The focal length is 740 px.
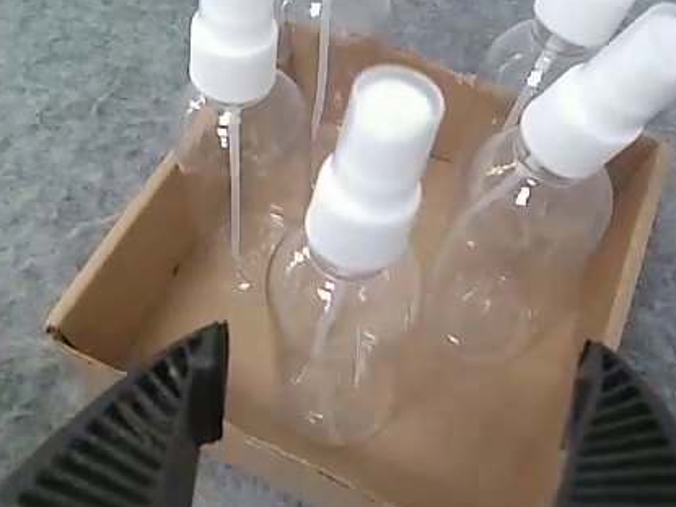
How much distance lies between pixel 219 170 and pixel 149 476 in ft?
0.53

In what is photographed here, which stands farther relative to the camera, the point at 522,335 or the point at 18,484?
the point at 522,335

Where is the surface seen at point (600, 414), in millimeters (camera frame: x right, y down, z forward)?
(36, 22, 106)

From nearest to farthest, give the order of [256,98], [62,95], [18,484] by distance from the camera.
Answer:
[18,484], [256,98], [62,95]

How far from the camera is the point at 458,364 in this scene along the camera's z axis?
0.28 meters

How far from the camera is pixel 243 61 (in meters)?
0.20

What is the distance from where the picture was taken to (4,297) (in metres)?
0.29

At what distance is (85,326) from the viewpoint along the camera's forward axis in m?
0.24

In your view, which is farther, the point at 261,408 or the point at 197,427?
the point at 261,408

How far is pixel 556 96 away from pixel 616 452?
0.354 ft

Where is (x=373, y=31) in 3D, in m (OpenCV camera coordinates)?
(0.013, -0.083, 0.272)

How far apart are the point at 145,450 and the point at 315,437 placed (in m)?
0.17

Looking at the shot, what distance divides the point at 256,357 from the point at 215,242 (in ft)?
0.16

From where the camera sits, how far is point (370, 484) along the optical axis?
0.26 meters

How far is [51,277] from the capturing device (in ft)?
0.97

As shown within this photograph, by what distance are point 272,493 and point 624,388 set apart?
16.1cm

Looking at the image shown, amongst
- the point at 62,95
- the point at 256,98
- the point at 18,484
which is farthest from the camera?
the point at 62,95

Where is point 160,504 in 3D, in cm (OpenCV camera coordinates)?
(-2.1, 3.0, 9.0)

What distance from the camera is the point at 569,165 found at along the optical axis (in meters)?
0.19

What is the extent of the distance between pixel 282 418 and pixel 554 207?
121 millimetres

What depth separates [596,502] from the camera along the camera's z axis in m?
0.09

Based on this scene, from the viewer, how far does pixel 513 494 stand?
0.26 meters

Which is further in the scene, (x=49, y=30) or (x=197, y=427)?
(x=49, y=30)
